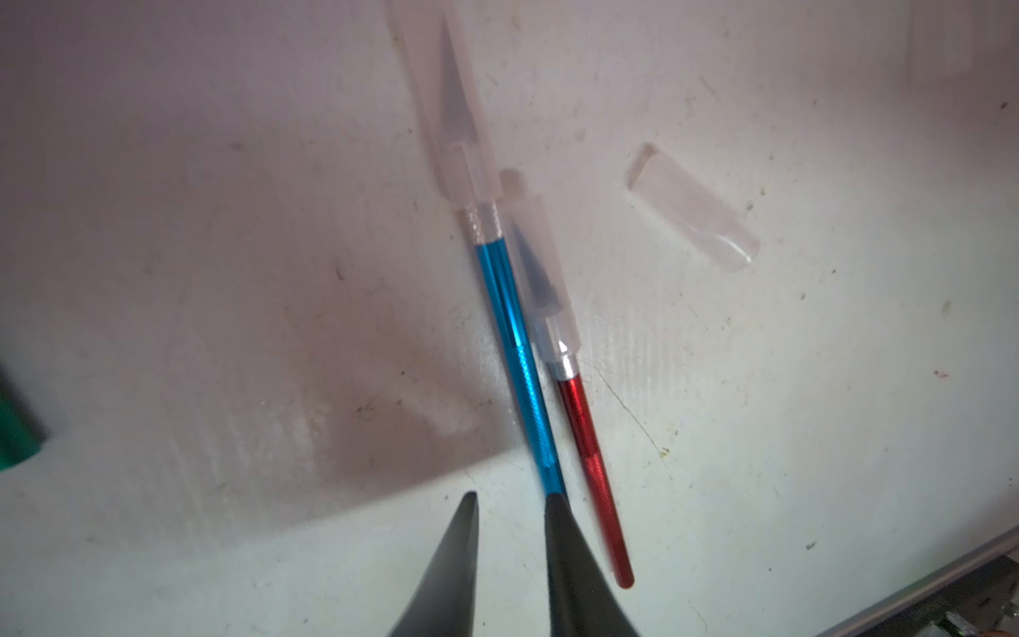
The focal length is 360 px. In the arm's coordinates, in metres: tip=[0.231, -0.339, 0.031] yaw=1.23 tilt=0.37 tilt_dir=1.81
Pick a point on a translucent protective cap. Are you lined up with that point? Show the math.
Translucent protective cap: pixel (460, 105)
Spot straight below the gripper: (494, 470)
Error right in the image ≈ -0.007 m
Error up in the image ≈ 0.095 m
Image right, in the arm's axes = (cos(yaw), sin(yaw)) = (cos(1.23), sin(1.23)) = (0.334, 0.942)
Image up, in the arm's axes = (-sin(yaw), cos(yaw)) = (-0.942, 0.334)
Move = error right * image right + error up * image up = -0.007 * (0.334, 0.942) + 0.095 * (-0.942, 0.334) = (-0.092, 0.025) m
New position = tip + move = (0.231, -0.339) + (-0.092, 0.025) = (0.139, -0.314) m
Length of the move = sqrt((-0.092)^2 + 0.025^2) = 0.095 m
Lined up (within 0.02 m)? 0.095 >= 0.02, so no
